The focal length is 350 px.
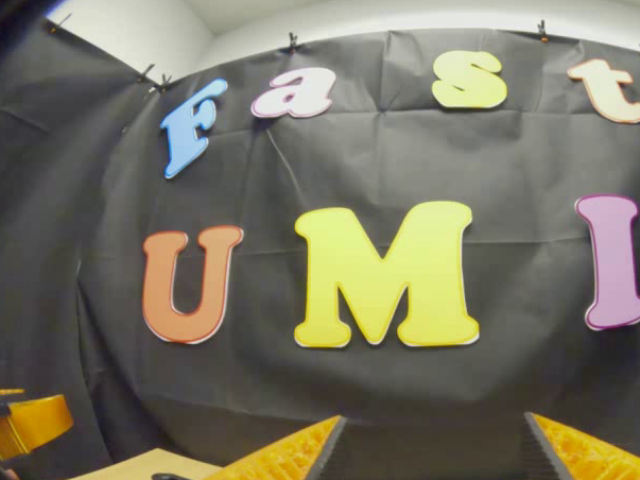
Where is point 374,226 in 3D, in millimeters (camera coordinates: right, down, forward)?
(103, -29, 649)

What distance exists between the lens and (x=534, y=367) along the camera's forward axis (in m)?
0.47

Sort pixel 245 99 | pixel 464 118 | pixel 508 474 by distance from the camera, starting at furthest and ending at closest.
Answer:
pixel 245 99 → pixel 464 118 → pixel 508 474

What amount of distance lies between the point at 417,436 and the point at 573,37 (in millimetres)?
1394

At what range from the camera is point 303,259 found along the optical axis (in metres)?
0.68

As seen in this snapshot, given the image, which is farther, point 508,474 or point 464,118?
point 464,118

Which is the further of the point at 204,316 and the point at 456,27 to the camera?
the point at 456,27

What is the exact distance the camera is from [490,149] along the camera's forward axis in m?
0.66

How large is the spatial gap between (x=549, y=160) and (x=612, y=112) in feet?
1.01

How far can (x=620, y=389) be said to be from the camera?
1.377 feet

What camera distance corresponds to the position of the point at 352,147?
73.1cm

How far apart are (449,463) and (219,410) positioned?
19.47 inches

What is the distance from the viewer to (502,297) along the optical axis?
1.746 feet

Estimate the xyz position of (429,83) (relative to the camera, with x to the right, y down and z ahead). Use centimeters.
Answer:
(24.5, -47.3, 77.3)

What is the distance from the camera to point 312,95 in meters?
0.81

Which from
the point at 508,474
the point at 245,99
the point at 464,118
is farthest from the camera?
the point at 245,99

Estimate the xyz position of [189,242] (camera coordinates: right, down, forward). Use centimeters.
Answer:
(-30.0, -0.2, 73.5)

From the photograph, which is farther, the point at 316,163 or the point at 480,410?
the point at 316,163

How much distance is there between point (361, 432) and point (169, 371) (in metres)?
0.44

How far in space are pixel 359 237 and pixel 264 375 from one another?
0.36 meters

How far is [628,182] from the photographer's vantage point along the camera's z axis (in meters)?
0.52

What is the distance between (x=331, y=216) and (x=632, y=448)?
2.953ft

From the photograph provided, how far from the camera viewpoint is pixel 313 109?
2.615 ft
